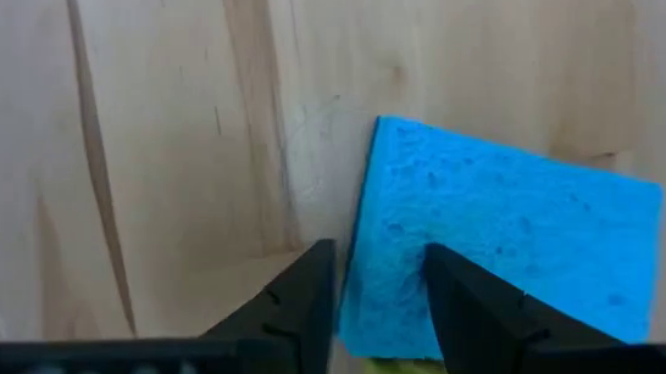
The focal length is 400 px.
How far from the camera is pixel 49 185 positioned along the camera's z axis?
0.318 feet

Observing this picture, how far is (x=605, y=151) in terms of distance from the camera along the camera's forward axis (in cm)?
14.5

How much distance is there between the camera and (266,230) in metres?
0.112

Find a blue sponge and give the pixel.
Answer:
(509, 243)

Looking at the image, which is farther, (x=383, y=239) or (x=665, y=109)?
(x=665, y=109)

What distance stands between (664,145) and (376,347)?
14.5 cm

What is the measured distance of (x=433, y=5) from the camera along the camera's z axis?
4.83 inches

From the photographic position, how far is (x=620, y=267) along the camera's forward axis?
12.1 cm

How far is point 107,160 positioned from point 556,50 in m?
0.147

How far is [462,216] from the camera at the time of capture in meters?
0.113

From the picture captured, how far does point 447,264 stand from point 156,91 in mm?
83

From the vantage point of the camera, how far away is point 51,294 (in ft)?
0.324

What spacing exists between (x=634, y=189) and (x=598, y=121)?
32mm

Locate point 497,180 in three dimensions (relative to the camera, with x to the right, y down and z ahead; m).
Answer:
(0.049, -0.002, 0.115)

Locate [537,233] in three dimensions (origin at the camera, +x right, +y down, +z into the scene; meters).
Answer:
(0.062, 0.014, 0.116)

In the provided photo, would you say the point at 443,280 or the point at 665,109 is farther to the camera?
the point at 665,109

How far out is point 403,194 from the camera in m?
0.111
